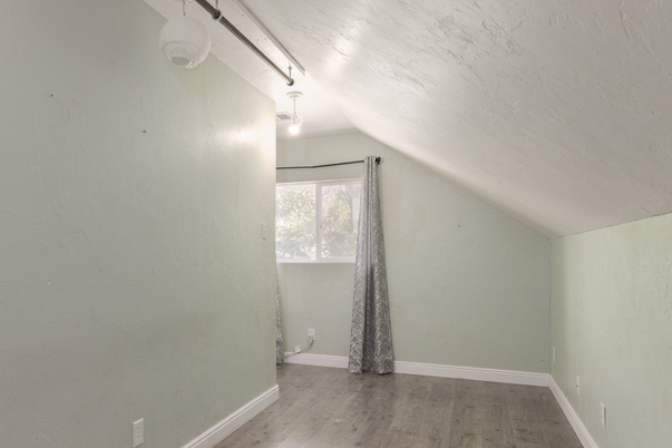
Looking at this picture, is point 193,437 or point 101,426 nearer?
point 101,426

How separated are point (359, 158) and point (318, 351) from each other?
1.96 m

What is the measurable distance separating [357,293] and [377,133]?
4.95ft

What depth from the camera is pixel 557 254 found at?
14.5 feet

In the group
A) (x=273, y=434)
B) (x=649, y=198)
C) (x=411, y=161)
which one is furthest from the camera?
(x=411, y=161)

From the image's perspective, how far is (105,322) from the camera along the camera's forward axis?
200 centimetres

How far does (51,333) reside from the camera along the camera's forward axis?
172 cm

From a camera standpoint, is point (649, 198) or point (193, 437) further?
point (193, 437)

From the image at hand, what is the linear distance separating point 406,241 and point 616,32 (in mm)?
4106

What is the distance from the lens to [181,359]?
8.43 ft

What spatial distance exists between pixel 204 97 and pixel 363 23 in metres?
1.41

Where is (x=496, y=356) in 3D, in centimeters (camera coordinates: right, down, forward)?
(137, 118, 481)

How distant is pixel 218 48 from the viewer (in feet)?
9.60

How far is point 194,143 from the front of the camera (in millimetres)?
2782

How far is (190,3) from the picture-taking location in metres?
2.46

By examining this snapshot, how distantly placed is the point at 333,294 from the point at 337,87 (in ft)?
8.38

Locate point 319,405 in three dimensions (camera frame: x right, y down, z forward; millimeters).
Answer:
(-138, 1362, 3845)

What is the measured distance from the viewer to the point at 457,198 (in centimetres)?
497

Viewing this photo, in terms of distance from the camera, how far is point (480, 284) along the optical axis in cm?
487

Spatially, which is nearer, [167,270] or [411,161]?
[167,270]

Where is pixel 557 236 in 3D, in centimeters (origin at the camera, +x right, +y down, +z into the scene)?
(168, 12, 441)

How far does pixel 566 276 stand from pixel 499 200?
70 cm

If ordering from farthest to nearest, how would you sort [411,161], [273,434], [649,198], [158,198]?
[411,161]
[273,434]
[158,198]
[649,198]
